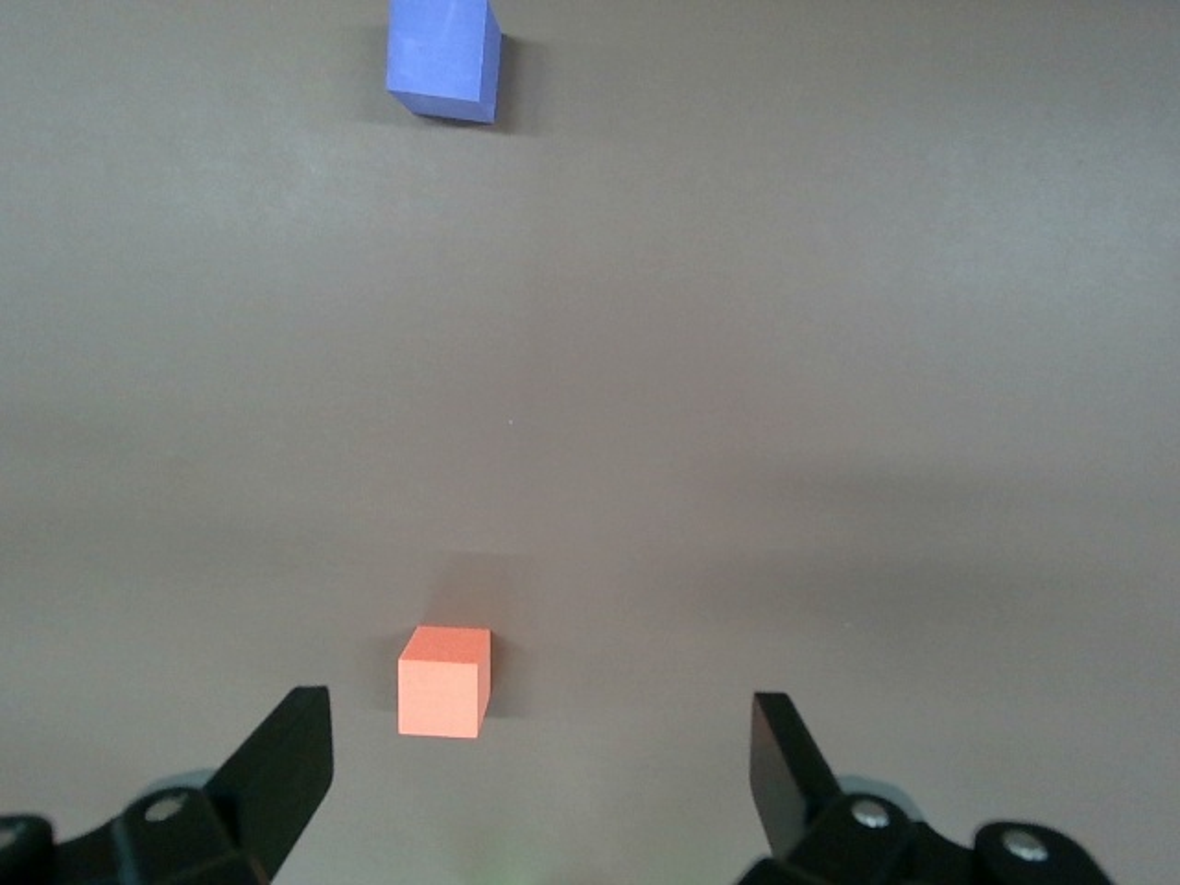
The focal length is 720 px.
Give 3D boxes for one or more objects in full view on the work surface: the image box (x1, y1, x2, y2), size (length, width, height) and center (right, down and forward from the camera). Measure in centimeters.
orange cube: [398, 625, 490, 738], [6.6, 6.4, 6.1], [-11.0, 18.4, 56.2] cm

